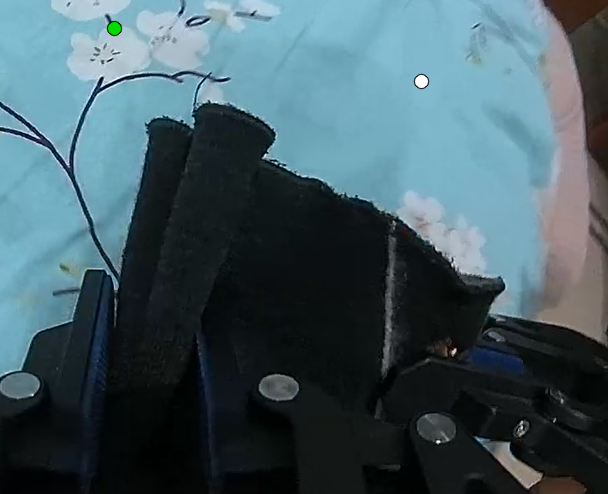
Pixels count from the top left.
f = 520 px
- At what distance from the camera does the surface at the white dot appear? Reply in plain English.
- 243 millimeters from the camera.
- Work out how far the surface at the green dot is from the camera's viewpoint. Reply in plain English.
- Depth: 157 millimeters.
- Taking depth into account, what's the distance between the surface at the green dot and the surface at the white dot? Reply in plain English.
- The distance is about 151 millimeters.
